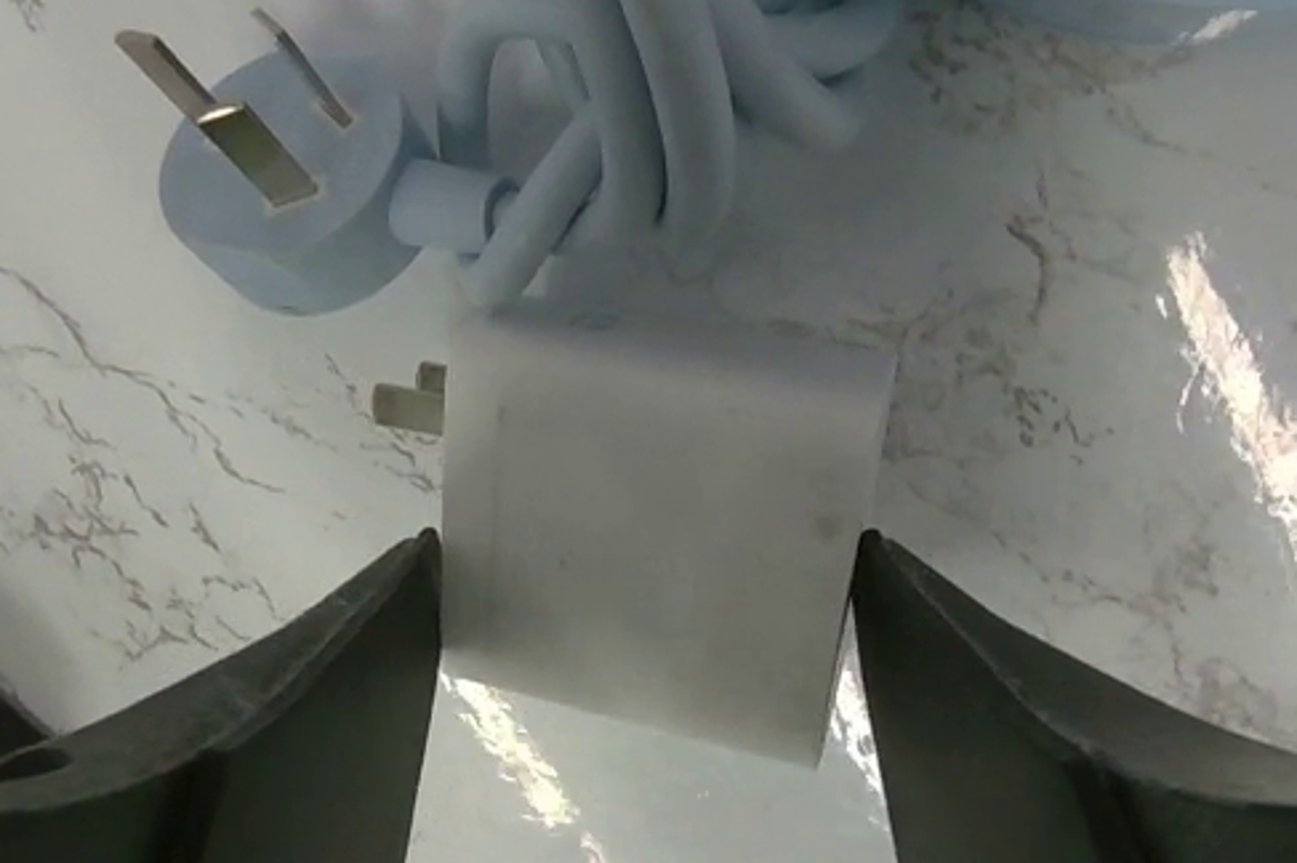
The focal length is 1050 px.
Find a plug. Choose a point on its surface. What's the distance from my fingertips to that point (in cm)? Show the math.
Where the fingertips would meet: at (647, 563), depth ~ 14.9 cm
Plug: at (296, 161), depth ~ 13.4 cm
Ahead = object depth - fingertip depth = 13.4 - 14.9 = -1.5 cm
Right of the fingertips ~ -4.5 cm
Down from the fingertips ~ -5.4 cm
Straight-line distance = sqrt(ahead**2 + right**2 + down**2) = sqrt((-1.5)**2 + (-4.5)**2 + (-5.4)**2) = 7.2 cm
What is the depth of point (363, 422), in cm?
17.8
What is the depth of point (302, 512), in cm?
18.7
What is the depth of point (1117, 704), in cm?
8.7
